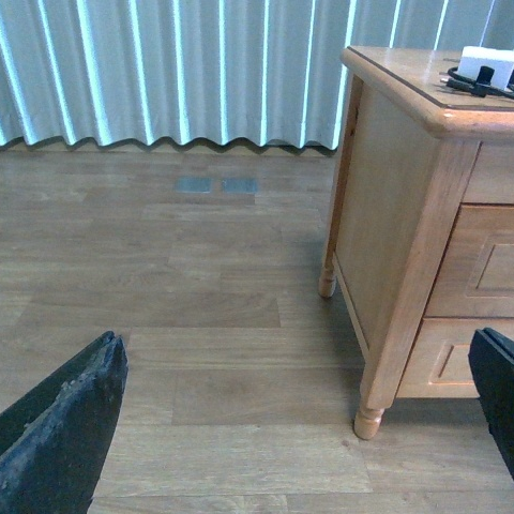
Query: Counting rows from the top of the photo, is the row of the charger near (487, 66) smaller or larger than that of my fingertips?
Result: smaller
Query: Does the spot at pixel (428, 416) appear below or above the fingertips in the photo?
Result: below
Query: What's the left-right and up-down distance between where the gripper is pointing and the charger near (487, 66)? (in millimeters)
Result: right: 209 mm, then up: 28 mm
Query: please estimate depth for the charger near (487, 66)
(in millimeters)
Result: 392 mm
